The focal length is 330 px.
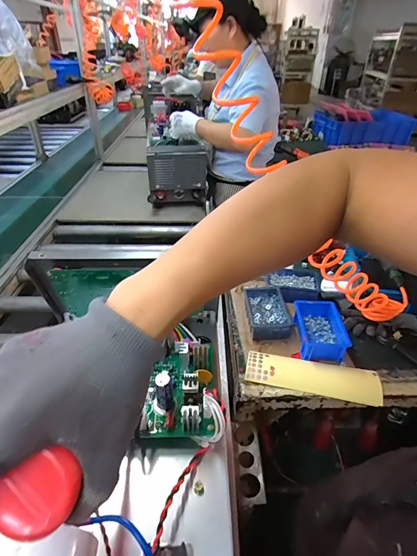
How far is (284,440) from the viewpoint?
992 mm

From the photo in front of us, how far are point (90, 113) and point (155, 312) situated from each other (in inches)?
80.91

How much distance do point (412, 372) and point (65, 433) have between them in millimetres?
756

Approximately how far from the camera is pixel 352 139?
2455 mm

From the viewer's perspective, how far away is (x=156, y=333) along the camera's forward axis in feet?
0.66

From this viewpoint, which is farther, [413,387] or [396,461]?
[413,387]

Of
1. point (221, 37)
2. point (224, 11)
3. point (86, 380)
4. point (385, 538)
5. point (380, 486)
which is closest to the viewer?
point (86, 380)

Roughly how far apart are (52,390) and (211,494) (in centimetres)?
22.0

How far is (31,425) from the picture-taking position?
0.16 meters

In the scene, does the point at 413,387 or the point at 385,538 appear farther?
the point at 413,387

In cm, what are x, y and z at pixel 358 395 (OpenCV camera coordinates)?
(29.8, 23.4, 65.4)

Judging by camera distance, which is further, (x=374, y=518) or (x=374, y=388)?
(x=374, y=388)

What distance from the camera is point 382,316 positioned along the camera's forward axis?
0.71m

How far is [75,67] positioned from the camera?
1697 millimetres

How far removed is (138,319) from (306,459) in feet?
3.29

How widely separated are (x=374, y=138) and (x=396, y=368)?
2.27 metres

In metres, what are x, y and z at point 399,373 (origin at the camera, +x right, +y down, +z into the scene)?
(0.410, 0.204, 0.706)

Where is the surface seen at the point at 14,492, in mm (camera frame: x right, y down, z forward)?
(-98, 108, 166)

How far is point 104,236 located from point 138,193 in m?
0.35

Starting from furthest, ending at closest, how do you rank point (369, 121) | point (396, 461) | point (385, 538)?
point (369, 121) > point (396, 461) > point (385, 538)

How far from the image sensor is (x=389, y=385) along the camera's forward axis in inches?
26.63

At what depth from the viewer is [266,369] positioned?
688 mm

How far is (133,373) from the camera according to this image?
0.19 metres
